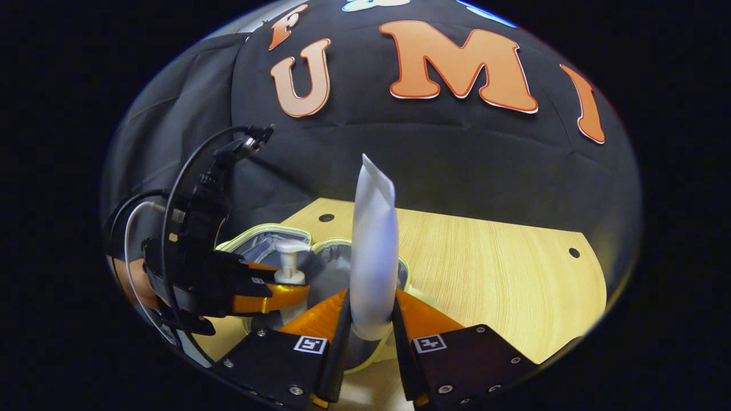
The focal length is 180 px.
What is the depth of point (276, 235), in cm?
46.3
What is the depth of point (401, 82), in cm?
33.7
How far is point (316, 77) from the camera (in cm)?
39.4
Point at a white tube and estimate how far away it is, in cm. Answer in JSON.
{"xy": [374, 252], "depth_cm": 9.8}
